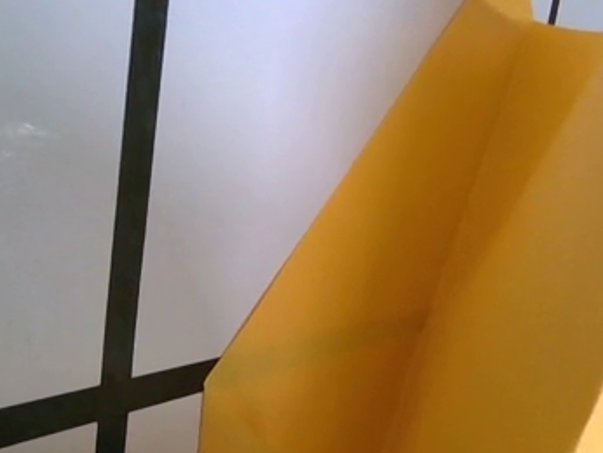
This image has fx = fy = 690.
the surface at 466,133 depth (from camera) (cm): 11.6
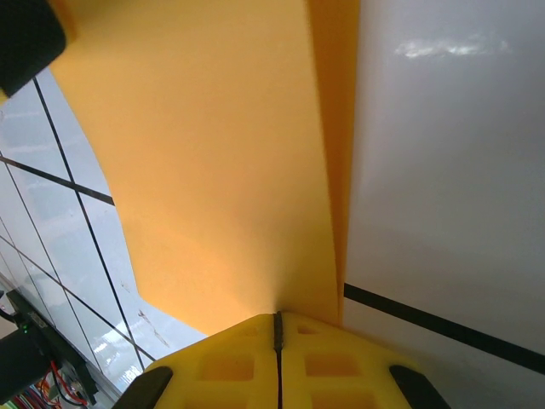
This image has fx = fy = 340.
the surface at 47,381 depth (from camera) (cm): 39.2
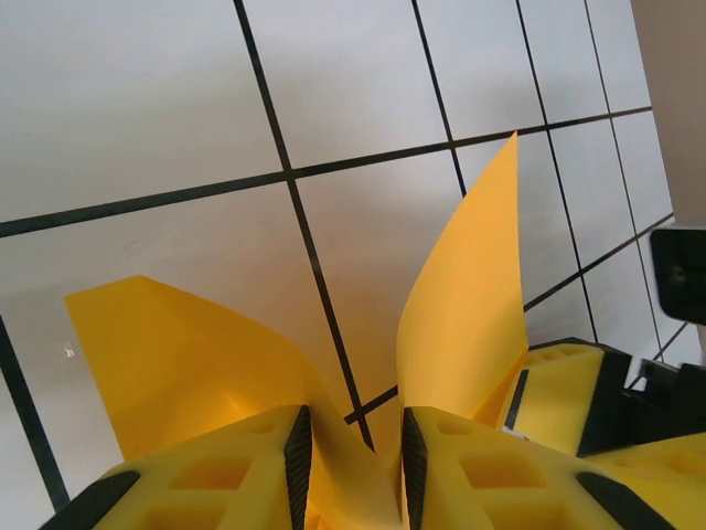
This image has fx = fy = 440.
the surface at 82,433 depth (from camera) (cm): 12.3
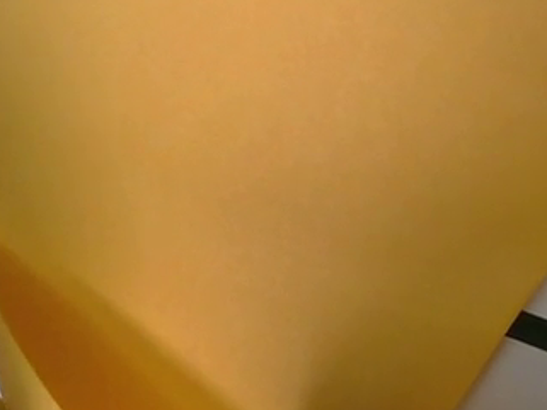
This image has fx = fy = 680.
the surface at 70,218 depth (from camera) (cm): 11.9
